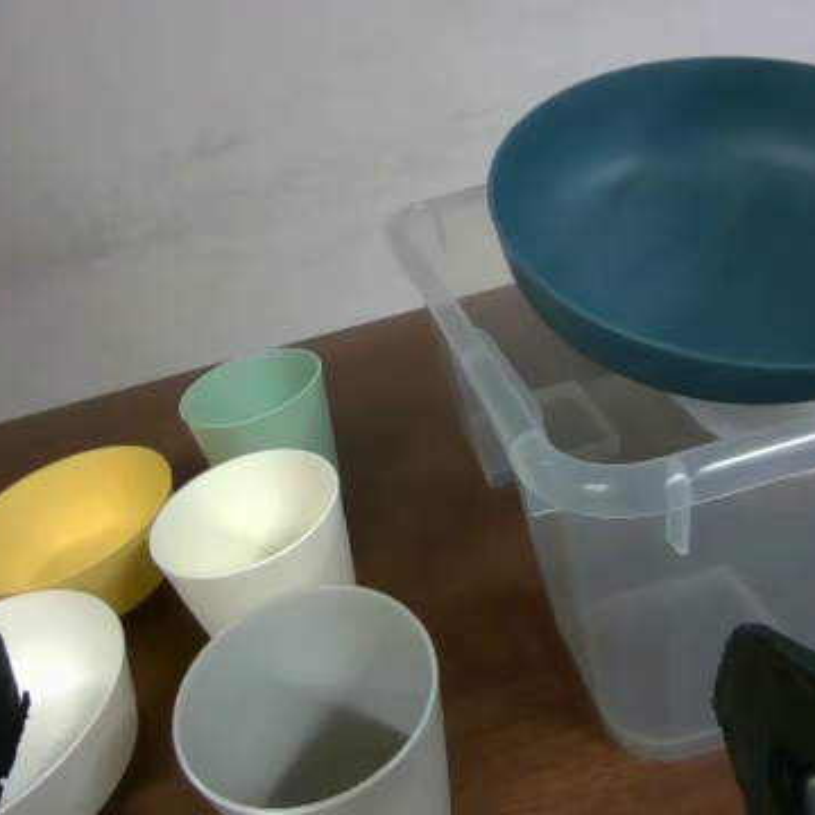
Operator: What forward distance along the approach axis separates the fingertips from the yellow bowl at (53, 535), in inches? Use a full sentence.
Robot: The approach depth from the fingertips to the yellow bowl at (53, 535) is about 11.1 in.
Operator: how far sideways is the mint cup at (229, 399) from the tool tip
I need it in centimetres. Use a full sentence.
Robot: Compared with the fingertips, the mint cup at (229, 399) sits off to the side by 7.9 cm to the left.
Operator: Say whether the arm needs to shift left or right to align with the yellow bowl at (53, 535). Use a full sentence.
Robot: The yellow bowl at (53, 535) is positioned to the gripper's left.
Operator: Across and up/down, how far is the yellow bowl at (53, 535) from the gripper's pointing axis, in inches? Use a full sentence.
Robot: The sideways and vertical offset from the gripper's axis to the yellow bowl at (53, 535) is 7.5 in to the left and 7.2 in down.
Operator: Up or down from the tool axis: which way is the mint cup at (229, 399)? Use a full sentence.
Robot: To aim directly at the mint cup at (229, 399), the end effector must shift, in its own frame, down.
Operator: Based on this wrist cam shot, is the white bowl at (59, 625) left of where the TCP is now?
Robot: Yes
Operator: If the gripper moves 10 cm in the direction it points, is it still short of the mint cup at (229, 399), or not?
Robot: Yes
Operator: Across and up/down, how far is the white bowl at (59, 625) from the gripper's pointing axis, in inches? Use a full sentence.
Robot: The in-plane displacement from the gripper axis to the white bowl at (59, 625) amounts to 5.5 in to the left and 6.2 in down.
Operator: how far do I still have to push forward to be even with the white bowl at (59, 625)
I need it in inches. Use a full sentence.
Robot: Along where the gripper points, the separation between its tips and the white bowl at (59, 625) is 7.1 in.
